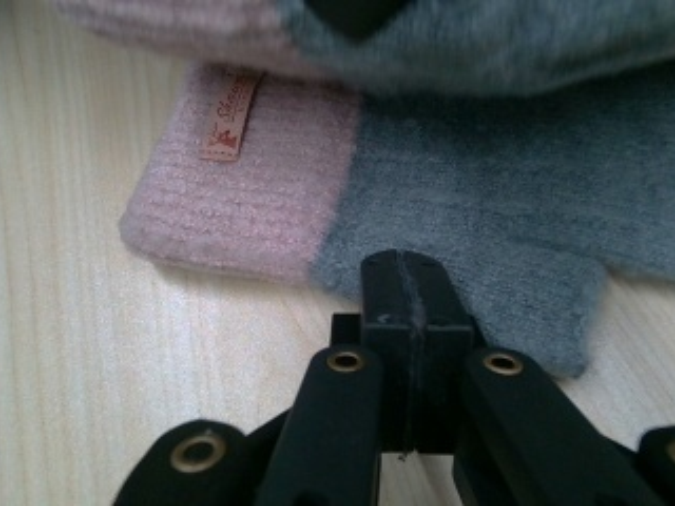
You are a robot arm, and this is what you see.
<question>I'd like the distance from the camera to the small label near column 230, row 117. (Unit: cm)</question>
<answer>Roughly 13.6 centimeters.</answer>
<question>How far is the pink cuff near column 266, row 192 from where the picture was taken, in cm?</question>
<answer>Roughly 12.6 centimeters.</answer>
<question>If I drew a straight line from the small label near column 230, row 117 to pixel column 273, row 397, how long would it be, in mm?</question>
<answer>It comes to 81 millimeters.</answer>
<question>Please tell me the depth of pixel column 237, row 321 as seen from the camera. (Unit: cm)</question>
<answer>Pixel column 237, row 321 sits about 11.9 centimeters away.</answer>
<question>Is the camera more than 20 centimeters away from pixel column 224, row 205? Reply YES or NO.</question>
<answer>NO.</answer>
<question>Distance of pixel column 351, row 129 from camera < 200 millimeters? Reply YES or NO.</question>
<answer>YES.</answer>
